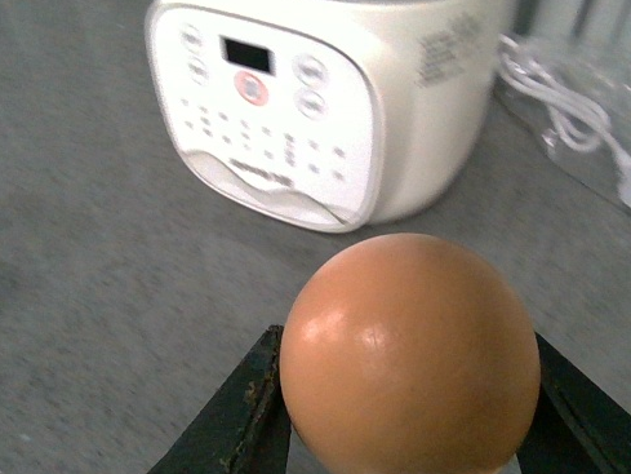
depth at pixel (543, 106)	43.6 cm
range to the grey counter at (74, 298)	32.6 cm
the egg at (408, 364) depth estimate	7.2 cm
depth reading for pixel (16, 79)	51.6 cm
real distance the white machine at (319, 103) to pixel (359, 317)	20.4 cm
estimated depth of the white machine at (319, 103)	26.3 cm
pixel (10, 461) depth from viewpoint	25.9 cm
